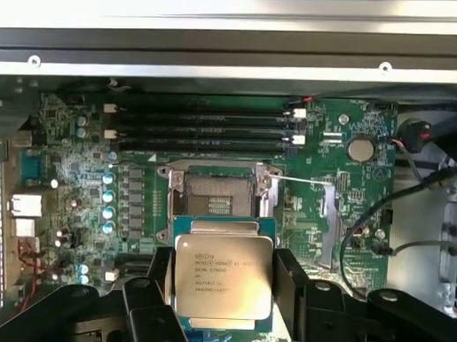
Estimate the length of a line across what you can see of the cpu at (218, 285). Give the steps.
Actual span: about 4.4 cm
Endpoints: (217, 329), (221, 217)
Span in the image = sqrt((221 - 217)^2 + (329 - 217)^2) = 112 px
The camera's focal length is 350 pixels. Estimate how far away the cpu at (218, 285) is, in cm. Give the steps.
Distance = focal length * actual span / span in the image = 350 * 4.4 / 112 = 13.8 cm
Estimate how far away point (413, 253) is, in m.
0.309
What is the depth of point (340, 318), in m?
0.086
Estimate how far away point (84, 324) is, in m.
0.093
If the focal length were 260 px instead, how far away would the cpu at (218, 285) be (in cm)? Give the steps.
Distance = focal length * actual span / span in the image = 260 * 4.4 / 112 = 10.2 cm
